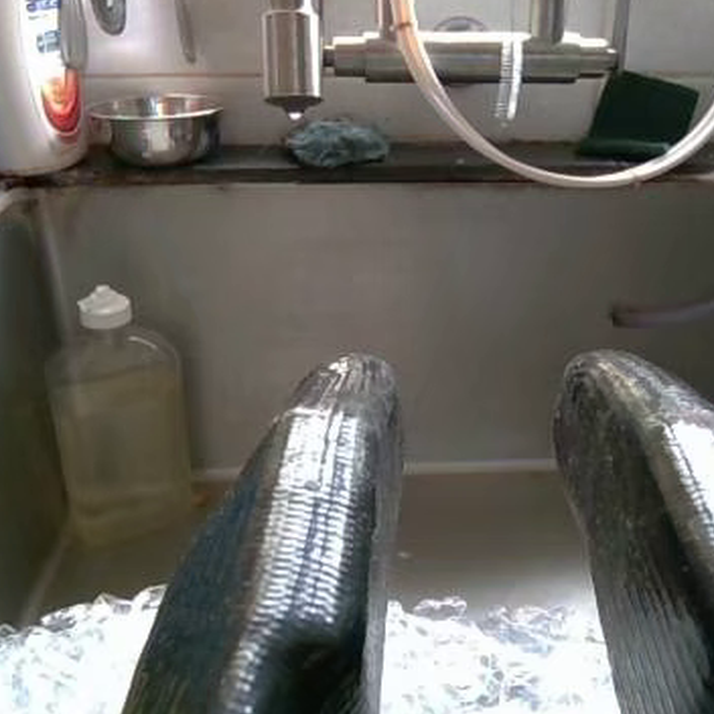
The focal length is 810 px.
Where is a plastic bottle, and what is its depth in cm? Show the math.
Position in the image: (114, 380)
Edges: (55, 421), (183, 403)
Apparent span = sqrt((183 - 55)^2 + (421 - 403)^2) = 129 px
True span: about 7.7 cm
Distance = focal length * true span / apparent span = 810 * 7.7 / 129 = 48.3 cm
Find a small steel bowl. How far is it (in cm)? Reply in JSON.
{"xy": [149, 130], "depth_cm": 49.6}
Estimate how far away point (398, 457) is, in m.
0.092
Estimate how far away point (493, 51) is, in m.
0.493
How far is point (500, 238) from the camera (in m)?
0.537
